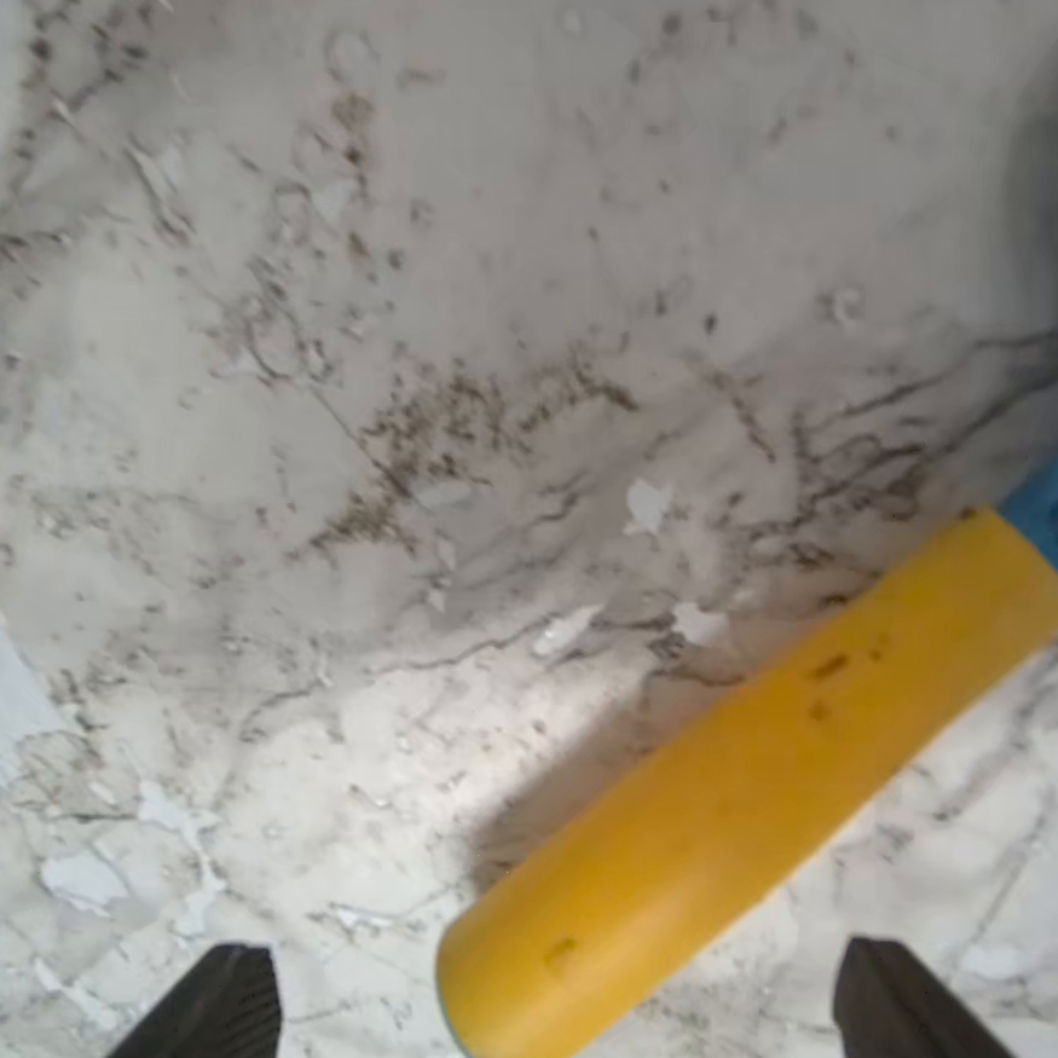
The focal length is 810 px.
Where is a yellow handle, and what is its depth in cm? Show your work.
Location: (707, 826)
Edges: (457, 1036), (1034, 550)
Apparent span = sqrt((1034 - 457)^2 + (1036 - 550)^2) = 754 px
Real span ≈ 9.7 cm
Depth = focal length * real span / apparent span = 810 * 9.7 / 754 = 10.4 cm
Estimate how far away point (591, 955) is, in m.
0.108
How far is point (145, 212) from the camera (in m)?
0.111
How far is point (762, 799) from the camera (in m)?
0.103
